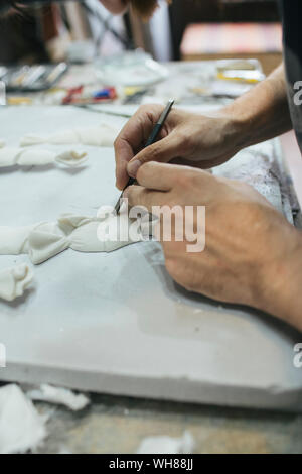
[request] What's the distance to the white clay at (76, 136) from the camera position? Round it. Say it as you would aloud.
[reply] seventy-three centimetres
